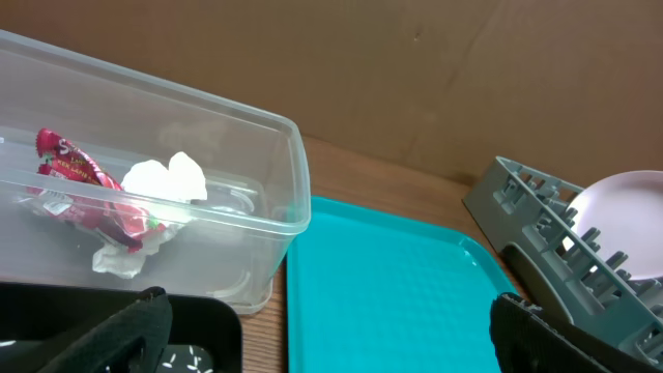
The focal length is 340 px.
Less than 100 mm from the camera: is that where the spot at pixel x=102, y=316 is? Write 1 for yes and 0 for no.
1

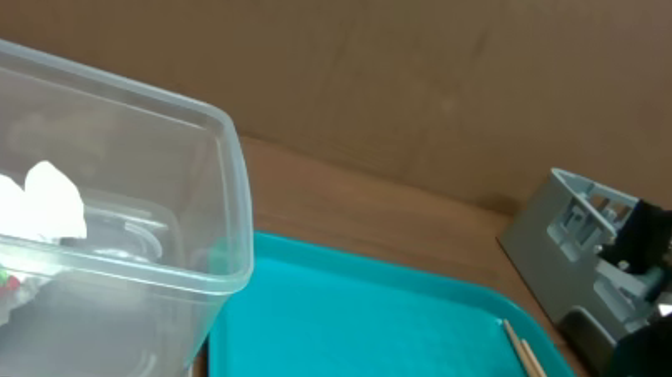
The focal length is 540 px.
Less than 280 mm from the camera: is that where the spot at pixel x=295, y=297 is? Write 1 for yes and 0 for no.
0

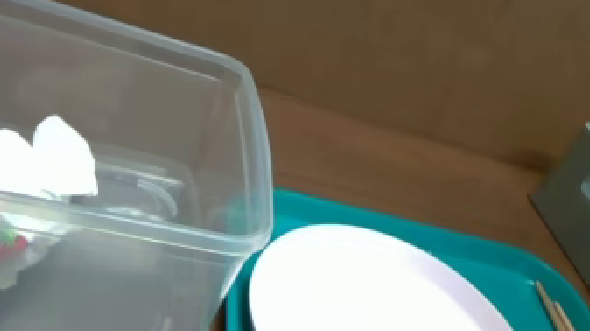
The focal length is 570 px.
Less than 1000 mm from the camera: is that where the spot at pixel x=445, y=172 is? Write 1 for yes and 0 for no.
1

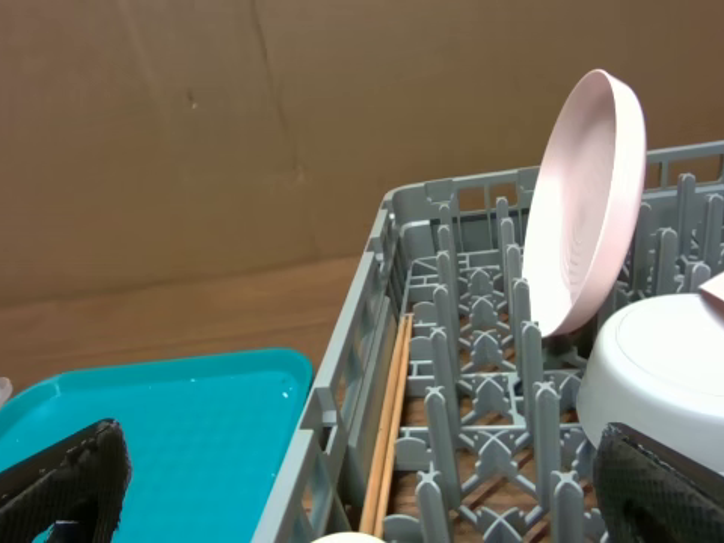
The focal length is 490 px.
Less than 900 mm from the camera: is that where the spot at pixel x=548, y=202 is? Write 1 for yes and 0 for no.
1

